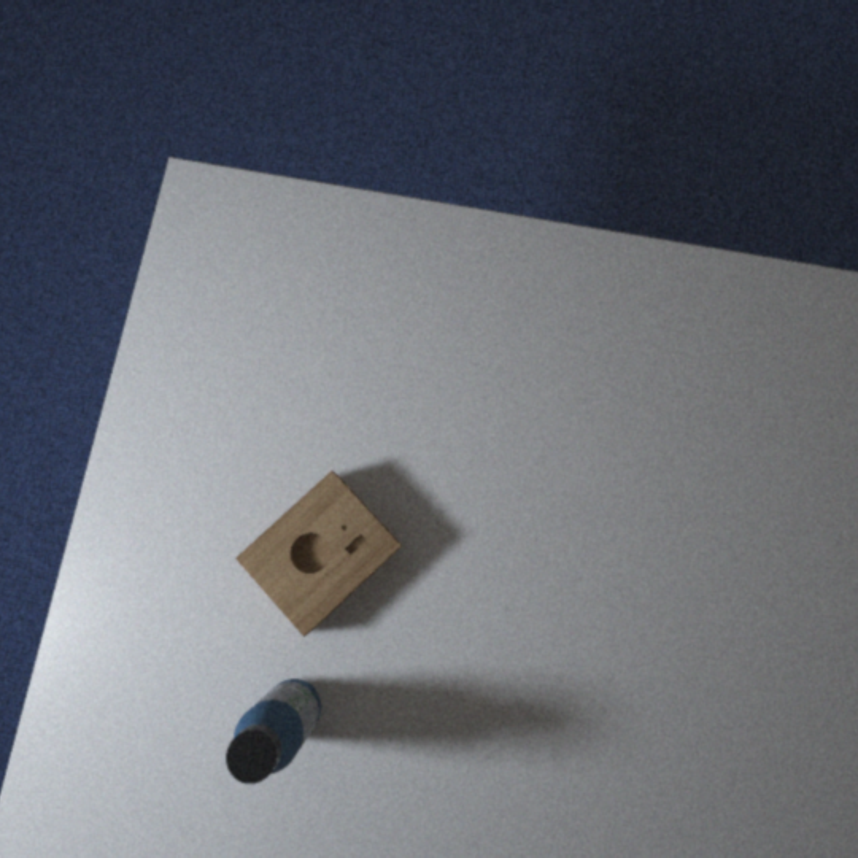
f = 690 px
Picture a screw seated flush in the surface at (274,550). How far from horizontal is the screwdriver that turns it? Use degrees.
90°
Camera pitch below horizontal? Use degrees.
80°
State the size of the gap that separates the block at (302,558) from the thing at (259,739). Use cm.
3.6 cm
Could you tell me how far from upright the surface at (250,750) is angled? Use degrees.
90°
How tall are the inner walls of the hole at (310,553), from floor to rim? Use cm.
1.3 cm
